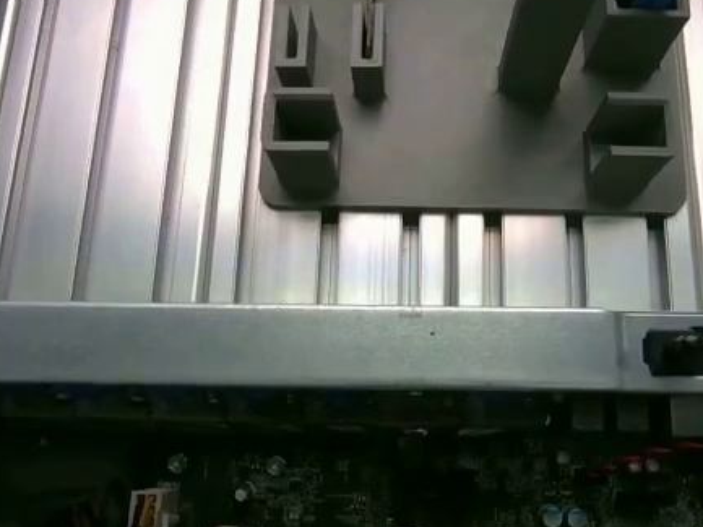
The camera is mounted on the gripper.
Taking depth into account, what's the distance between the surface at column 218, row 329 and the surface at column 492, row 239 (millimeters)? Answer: 207 mm or so.
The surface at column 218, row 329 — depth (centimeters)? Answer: 13 cm.
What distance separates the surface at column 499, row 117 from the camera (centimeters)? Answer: Approximately 32 cm.
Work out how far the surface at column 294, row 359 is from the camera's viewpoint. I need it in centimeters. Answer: Somewhere near 13 cm.
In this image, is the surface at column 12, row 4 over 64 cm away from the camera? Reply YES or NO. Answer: NO
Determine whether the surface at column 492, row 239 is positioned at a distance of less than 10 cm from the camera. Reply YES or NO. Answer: NO
